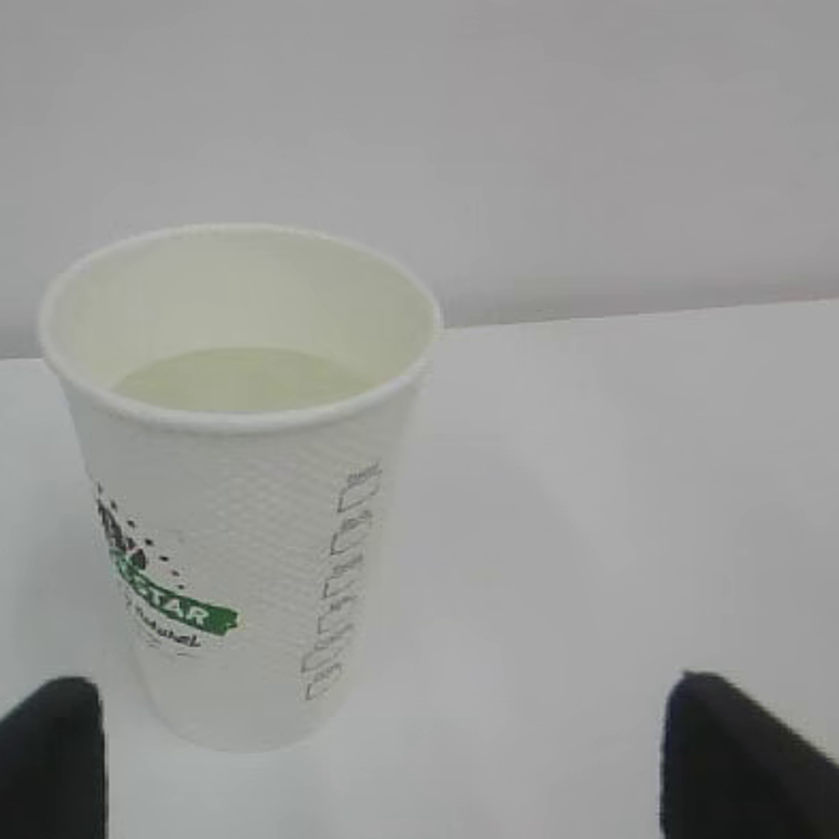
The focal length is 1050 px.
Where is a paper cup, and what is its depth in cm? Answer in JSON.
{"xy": [242, 481], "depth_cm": 20.6}
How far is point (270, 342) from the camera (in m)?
0.27
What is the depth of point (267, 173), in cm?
42.0
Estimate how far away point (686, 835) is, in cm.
11.1
